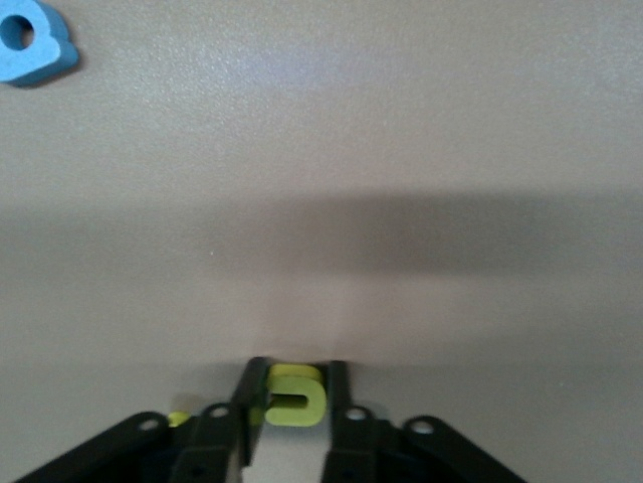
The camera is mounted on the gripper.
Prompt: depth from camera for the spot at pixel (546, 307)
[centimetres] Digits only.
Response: 15

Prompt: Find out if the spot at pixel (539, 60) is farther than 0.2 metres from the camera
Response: no

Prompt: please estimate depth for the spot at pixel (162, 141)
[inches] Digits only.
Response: 6

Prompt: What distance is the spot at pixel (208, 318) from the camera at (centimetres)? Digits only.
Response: 16

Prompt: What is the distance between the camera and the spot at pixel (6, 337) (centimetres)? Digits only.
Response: 16

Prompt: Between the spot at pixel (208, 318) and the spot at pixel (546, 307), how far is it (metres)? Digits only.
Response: 0.13

